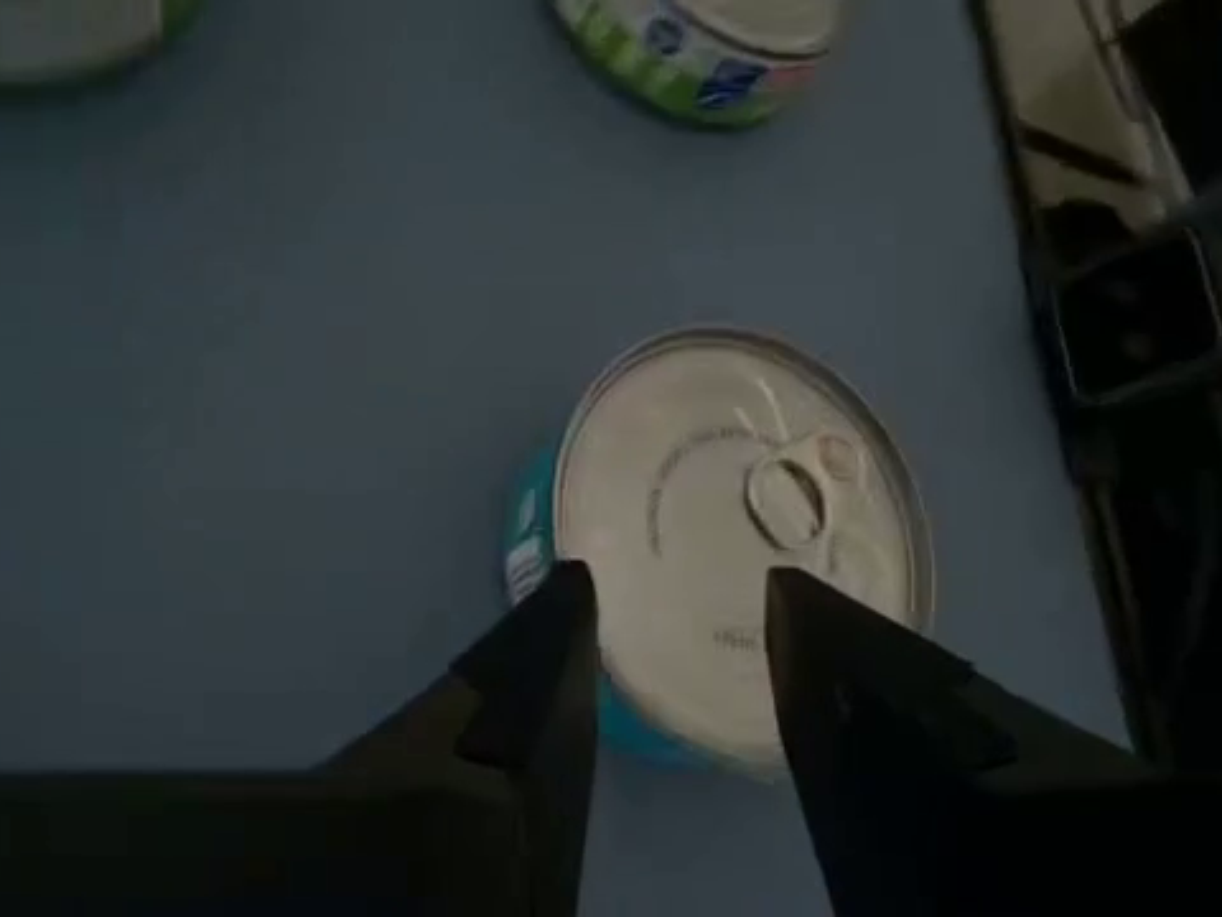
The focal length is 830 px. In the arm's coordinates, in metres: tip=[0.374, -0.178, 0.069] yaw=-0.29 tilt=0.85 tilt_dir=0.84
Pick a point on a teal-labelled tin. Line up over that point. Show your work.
Teal-labelled tin: pixel (726, 513)
Going straight down, the gripper lands at: (519, 678)
Offset right in the picture ≈ 0.030 m
Offset up in the picture ≈ 0.030 m
Picture right, in the arm's axes = (cos(yaw), sin(yaw)) = (cos(-0.29), sin(-0.29)) = (0.958, -0.286)
Picture up, in the arm's axes = (-sin(yaw), cos(yaw)) = (0.286, 0.958)
Move = offset right × picture right + offset up × picture up = 0.030 × (0.958, -0.286) + 0.030 × (0.286, 0.958) = (0.037, 0.020) m
Goal = tip + move = (0.374, -0.178) + (0.037, 0.020) = (0.411, -0.158) m
Length of the move = √(0.037² + 0.020²) = 0.042 m
Already lined up (within 0.02 m)? 0.042 ≥ 0.02, so no
